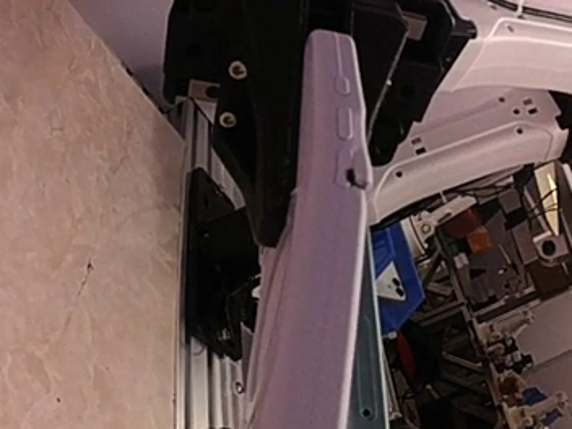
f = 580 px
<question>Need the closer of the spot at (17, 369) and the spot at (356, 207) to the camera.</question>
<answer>The spot at (356, 207)</answer>
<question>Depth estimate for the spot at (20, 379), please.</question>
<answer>Approximately 10.6 inches</answer>
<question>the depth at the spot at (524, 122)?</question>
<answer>Approximately 18.9 inches</answer>
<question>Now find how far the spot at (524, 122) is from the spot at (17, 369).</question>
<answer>Approximately 17.4 inches</answer>
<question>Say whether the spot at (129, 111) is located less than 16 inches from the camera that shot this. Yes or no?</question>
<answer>No</answer>
